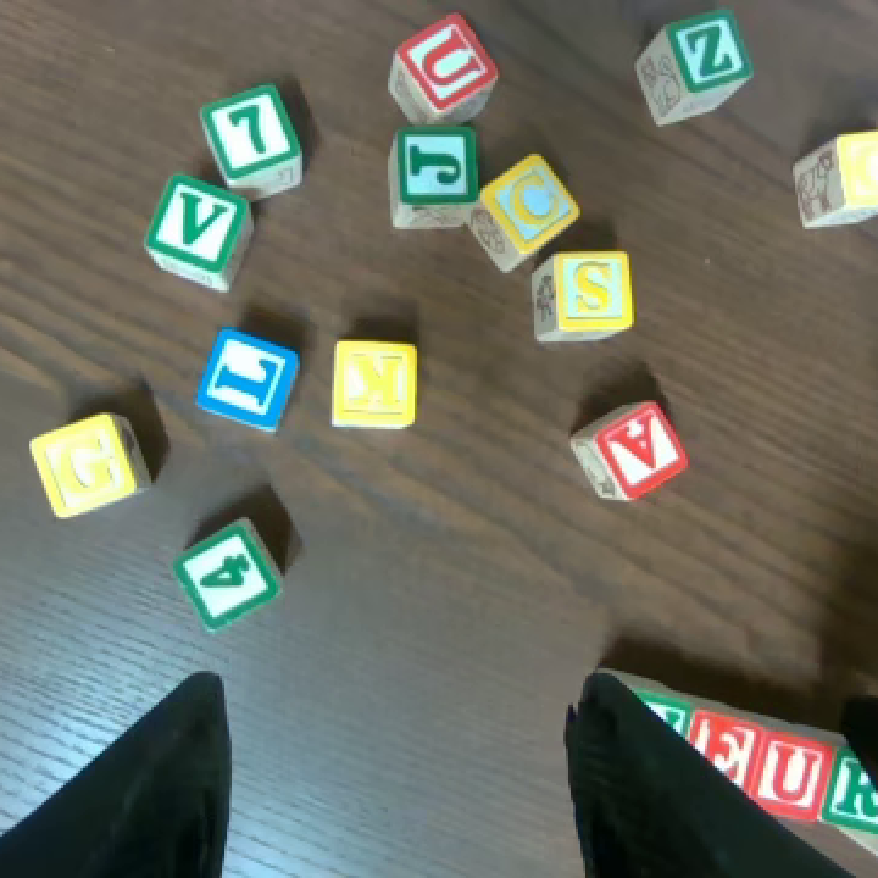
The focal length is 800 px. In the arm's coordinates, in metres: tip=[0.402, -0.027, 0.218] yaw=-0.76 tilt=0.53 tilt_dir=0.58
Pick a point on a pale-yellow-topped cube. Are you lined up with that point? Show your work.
Pale-yellow-topped cube: at (374, 367)
Going straight down, the gripper lands at: (315, 556)
Error right in the image ≈ 0.020 m
Error up in the image ≈ 0.072 m
Image right, in the arm's axes = (cos(yaw), sin(yaw)) = (cos(-0.76), sin(-0.76)) = (0.725, -0.689)
Image up, in the arm's axes = (-sin(yaw), cos(yaw)) = (0.689, 0.725)
Move = error right × image right + error up × image up = 0.020 × (0.725, -0.689) + 0.072 × (0.689, 0.725) = (0.064, 0.038) m
New position = tip + move = (0.402, -0.027) + (0.064, 0.038) = (0.466, 0.011) m
Distance to move = √(0.064² + 0.038²) = 0.074 m
Lined up (within 0.02 m)? 0.074 ≥ 0.02, so no
